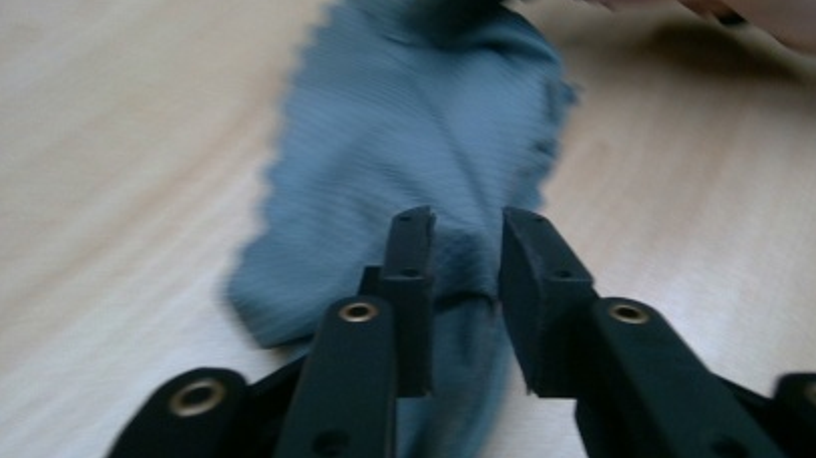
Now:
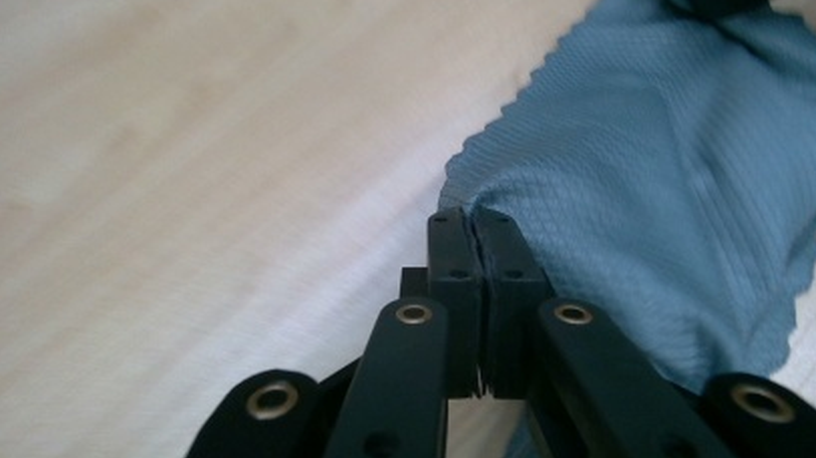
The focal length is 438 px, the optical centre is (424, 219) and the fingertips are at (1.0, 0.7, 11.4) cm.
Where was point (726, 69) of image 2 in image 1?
[469, 64]
